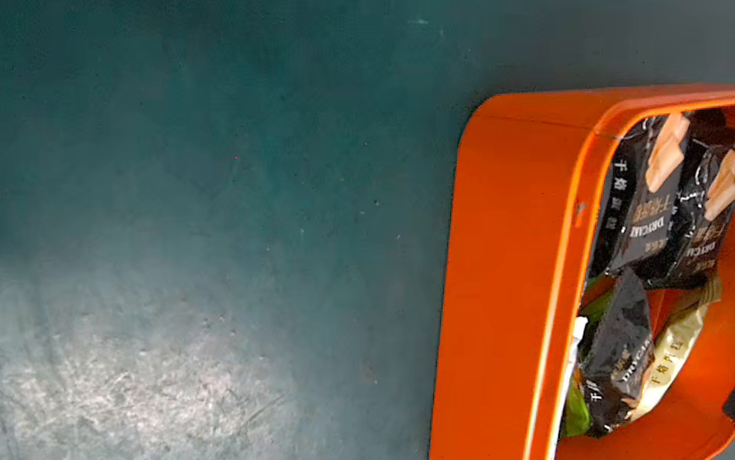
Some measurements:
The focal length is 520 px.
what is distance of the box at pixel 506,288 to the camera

7.9in

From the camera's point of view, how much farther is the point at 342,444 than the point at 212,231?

2.2in

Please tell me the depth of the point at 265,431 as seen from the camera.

7.5in

